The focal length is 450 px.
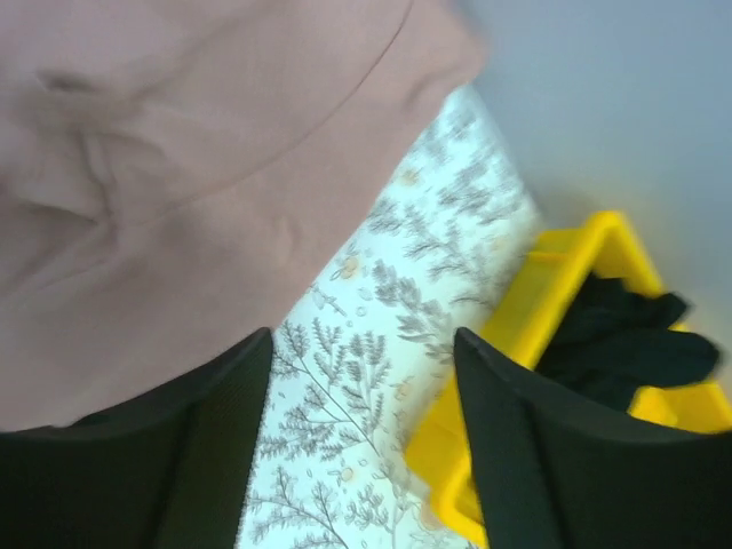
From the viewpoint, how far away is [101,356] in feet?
0.717

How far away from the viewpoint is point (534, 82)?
0.295m

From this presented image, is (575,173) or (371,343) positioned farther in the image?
(575,173)

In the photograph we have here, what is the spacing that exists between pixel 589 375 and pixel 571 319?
1.54 inches

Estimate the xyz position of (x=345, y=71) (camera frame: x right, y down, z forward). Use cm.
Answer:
(-1.2, -12.4, 26.7)

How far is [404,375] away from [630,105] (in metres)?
0.222

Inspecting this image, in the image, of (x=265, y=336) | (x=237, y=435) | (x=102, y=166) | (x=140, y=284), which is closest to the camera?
(x=237, y=435)

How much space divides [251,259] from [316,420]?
111 mm

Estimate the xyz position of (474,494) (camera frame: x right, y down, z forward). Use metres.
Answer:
(0.076, 0.152, 0.316)

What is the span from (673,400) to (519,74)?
0.408 metres

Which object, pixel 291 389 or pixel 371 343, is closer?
pixel 291 389

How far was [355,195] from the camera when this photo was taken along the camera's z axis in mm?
276

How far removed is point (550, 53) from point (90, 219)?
0.891 ft

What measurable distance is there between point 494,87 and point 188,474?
0.316 m

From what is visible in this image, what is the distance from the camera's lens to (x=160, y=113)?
21.5cm

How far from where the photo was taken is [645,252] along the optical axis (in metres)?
0.360

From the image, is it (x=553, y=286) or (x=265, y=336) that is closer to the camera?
(x=265, y=336)

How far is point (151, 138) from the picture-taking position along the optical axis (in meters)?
0.211

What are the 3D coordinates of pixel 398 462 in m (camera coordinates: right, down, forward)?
(0.023, 0.132, 0.323)

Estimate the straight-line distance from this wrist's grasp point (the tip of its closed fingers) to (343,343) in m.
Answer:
0.142

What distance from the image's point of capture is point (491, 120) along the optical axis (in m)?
0.335

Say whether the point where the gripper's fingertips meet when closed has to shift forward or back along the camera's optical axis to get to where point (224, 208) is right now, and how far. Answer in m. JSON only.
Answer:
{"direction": "forward", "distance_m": 0.090}

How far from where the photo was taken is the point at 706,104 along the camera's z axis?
24.0 centimetres

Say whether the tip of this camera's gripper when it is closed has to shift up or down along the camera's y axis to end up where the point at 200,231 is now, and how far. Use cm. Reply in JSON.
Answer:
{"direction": "up", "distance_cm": 4.4}

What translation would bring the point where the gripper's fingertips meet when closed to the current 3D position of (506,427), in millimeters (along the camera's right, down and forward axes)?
(31, 12, -55)

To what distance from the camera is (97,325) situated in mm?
217

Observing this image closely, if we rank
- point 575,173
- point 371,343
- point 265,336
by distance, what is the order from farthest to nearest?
point 575,173, point 371,343, point 265,336
